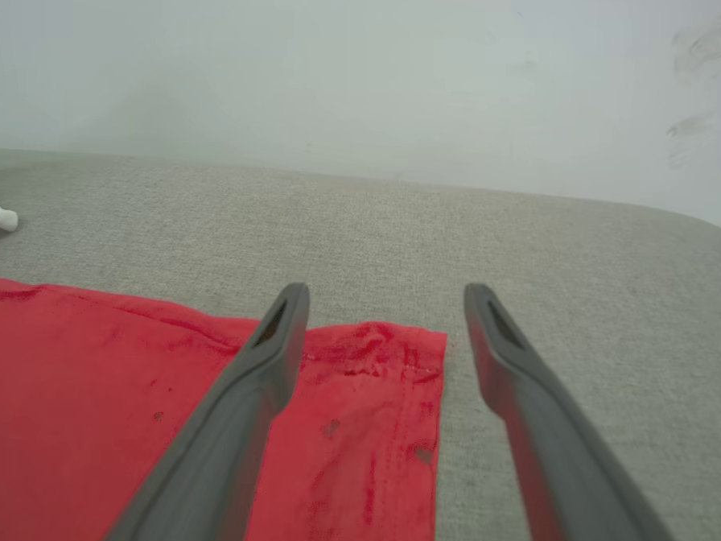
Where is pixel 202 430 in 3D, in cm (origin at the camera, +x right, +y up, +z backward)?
(-2.7, -2.7, -6.8)

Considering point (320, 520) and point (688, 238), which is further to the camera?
point (688, 238)

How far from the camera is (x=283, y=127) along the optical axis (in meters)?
0.533

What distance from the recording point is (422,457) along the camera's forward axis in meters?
0.157

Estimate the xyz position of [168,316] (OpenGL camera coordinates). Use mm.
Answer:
(-99, -24, -207)

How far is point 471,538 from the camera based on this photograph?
138 millimetres

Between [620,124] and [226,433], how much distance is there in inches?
22.01

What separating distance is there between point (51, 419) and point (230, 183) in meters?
0.225

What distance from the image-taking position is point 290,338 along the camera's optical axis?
0.090m

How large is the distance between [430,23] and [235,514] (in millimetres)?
493

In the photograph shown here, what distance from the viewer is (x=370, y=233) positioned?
280mm

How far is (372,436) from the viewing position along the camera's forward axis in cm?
16.2

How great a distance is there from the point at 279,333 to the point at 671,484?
0.177 metres

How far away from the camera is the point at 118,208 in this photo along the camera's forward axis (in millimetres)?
297

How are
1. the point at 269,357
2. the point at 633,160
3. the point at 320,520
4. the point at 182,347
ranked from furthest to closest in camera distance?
1. the point at 633,160
2. the point at 182,347
3. the point at 320,520
4. the point at 269,357

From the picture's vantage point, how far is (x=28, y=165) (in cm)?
36.9
